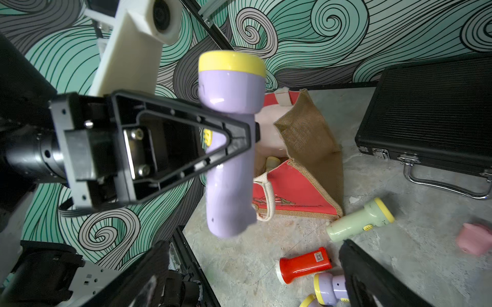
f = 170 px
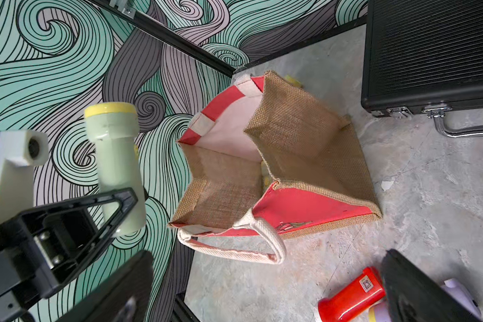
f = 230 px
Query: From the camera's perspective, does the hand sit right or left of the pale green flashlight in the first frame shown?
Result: left
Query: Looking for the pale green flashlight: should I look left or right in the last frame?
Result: left
